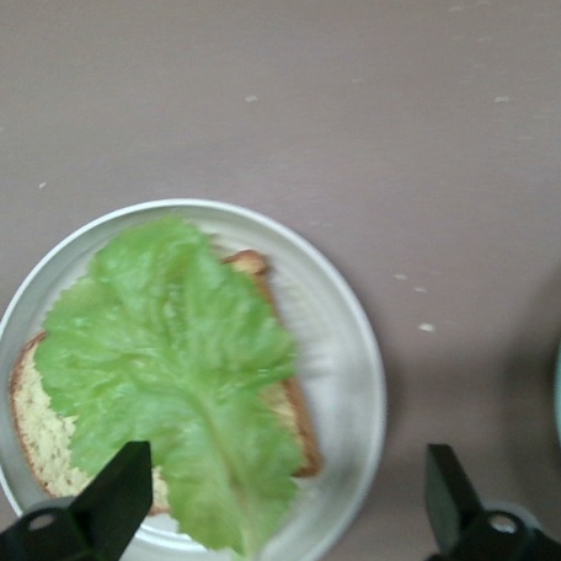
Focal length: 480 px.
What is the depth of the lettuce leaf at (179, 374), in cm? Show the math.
Real span ≈ 14.5 cm
Edges: (58, 298), (299, 449)
Span in pixels = √((299 - 58)² + (449 - 298)²) = 284 px
Distance from the camera = focal length × real span / span in pixels = 480 × 14.5 / 284 = 24.5 cm
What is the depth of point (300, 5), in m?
0.27
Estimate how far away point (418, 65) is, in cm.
25.9
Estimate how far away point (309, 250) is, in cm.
23.8
